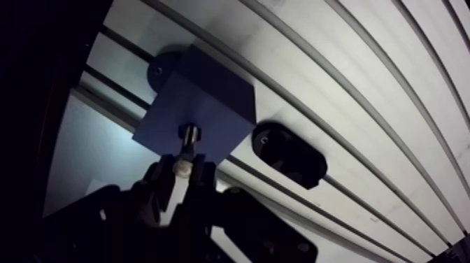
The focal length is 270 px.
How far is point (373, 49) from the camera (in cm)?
23.3
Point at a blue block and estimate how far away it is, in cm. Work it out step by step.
Pixel: (206, 96)
Endpoints: (161, 91), (240, 140)
Span in the image = sqrt((240 - 161)^2 + (140 - 91)^2) = 93 px
Real span ≈ 7.2 cm
Distance from the camera = focal length * real span / span in the image = 270 * 7.2 / 93 = 20.9 cm
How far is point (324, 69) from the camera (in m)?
0.246
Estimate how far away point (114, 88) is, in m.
0.267
